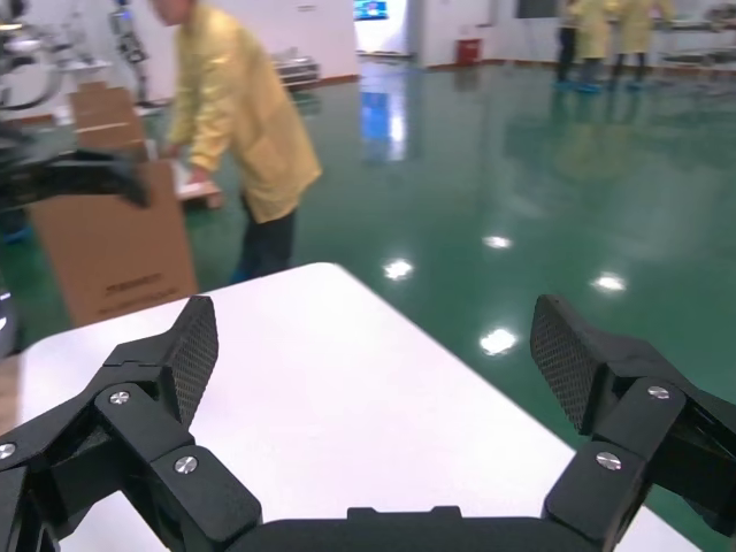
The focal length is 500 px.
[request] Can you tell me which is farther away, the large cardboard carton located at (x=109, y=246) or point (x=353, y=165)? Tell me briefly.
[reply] Farther: point (x=353, y=165)
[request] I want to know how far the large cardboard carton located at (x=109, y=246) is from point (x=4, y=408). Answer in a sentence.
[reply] My estimate is 0.59 m.
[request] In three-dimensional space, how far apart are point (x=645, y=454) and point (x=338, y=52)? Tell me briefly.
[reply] Looks like 6.55 m.
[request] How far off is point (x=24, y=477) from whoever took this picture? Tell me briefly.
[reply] Close to 0.08 m.
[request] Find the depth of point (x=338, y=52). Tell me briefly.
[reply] 6.02 m, roughly.
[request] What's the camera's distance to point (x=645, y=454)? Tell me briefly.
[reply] Roughly 0.08 m.
